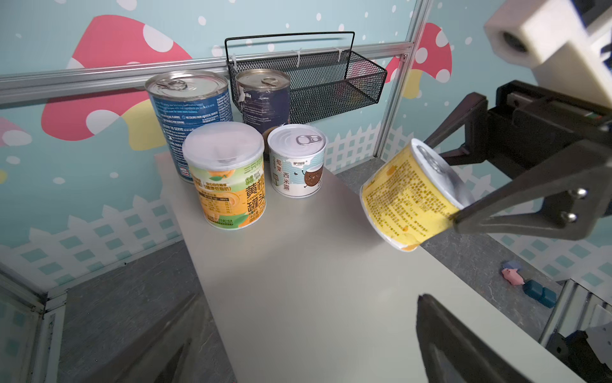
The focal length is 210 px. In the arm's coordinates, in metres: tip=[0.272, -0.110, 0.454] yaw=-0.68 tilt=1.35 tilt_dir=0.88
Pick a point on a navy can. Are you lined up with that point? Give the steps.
Navy can: at (188, 94)
Where the gripper would land if lowered vertically: (301, 369)
Offset right in the picture: about -0.125 m
Offset up in the picture: about 0.190 m
Picture right, in the arm's axes = (cos(yaw), sin(yaw)) = (cos(-0.68), sin(-0.68)) = (0.778, -0.629)
Picture up, in the arm's axes = (-sin(yaw), cos(yaw)) = (0.629, 0.778)
Move = offset right * picture right + offset up * picture up = -0.125 * (0.778, -0.629) + 0.190 * (0.629, 0.778) = (0.022, 0.226) m
Target = tip + move = (0.272, -0.110) + (0.022, 0.226) = (0.294, 0.116) m
Length of the move = sqrt(0.022^2 + 0.226^2) = 0.227 m
Lined up (within 0.02 m)? 0.227 >= 0.02, so no
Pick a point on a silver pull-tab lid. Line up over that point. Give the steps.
Silver pull-tab lid: at (304, 140)
Where the gripper would land if lowered vertically: (301, 369)
Offset right in the picture: about -0.001 m
Offset up in the picture: about 0.206 m
Picture right, in the arm's axes = (cos(yaw), sin(yaw)) = (cos(-0.68), sin(-0.68)) = (0.778, -0.629)
Picture up, in the arm's axes = (-sin(yaw), cos(yaw)) = (0.629, 0.778)
Move = offset right * picture right + offset up * picture up = -0.001 * (0.778, -0.629) + 0.206 * (0.629, 0.778) = (0.129, 0.161) m
Target = tip + move = (0.272, -0.110) + (0.129, 0.161) = (0.401, 0.051) m
Length of the move = sqrt(0.129^2 + 0.161^2) = 0.206 m
Lined up to begin with (within 0.02 m)? 0.206 >= 0.02, so no
